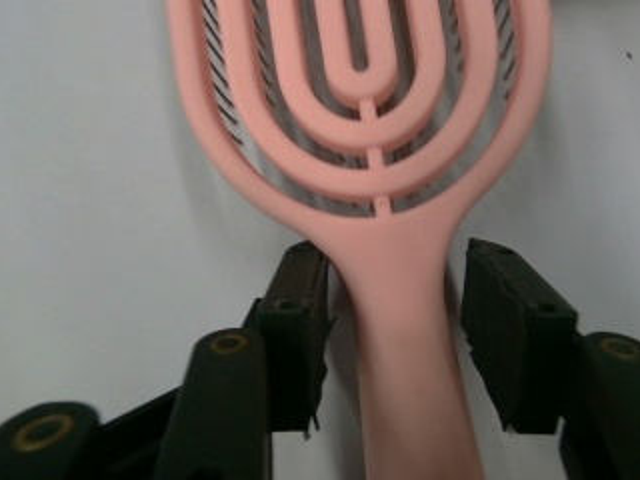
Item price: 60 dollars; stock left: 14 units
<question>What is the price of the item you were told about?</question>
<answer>60 dollars.</answer>
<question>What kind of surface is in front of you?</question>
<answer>It is a plain, smooth, pale grey or white surface.</answer>
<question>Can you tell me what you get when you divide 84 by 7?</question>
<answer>84 divided by 7 is 12.</answer>
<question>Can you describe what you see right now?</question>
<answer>I see a pink hairbrush with its handle between the two black jaws of my gripper, on a plain pale surface.</answer>
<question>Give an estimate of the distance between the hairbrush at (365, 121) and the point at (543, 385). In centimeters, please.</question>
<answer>5.3 cm.</answer>
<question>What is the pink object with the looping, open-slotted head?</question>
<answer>It is a vented hairbrush.</answer>
